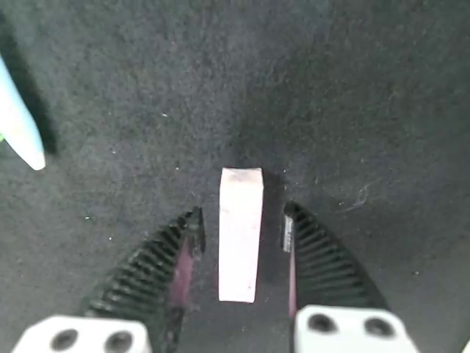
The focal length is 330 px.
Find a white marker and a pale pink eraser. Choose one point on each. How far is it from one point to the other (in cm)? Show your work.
White marker: pixel (18, 129), depth ≈ 12.1 cm
Pale pink eraser: pixel (242, 187), depth ≈ 12.0 cm
Gap in the image plane ≈ 8.4 cm
Depth gap = 12.1 − 12.0 = 0.1 cm
Distance = √(gap in the image plane² + depth gap²) = √(8.4² + 0.1²) = 8.4 cm
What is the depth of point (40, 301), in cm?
18.2
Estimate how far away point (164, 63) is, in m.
0.12
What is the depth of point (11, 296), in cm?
18.2
